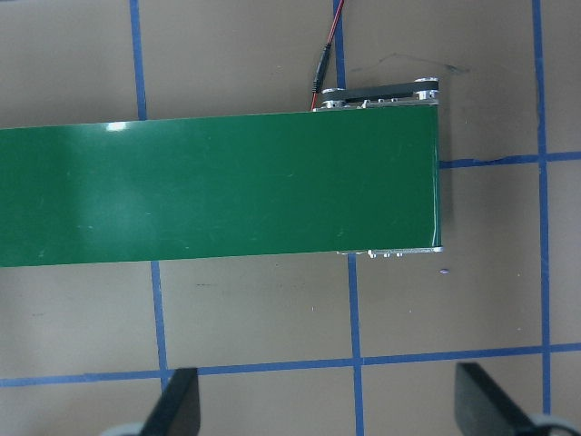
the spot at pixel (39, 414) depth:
53.8 cm
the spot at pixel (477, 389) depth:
12.7 cm
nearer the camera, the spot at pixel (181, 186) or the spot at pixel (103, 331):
the spot at pixel (181, 186)
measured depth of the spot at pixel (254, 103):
50.6 cm
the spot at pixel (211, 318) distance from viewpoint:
52.6 cm
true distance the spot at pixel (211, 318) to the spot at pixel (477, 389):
43.6 cm
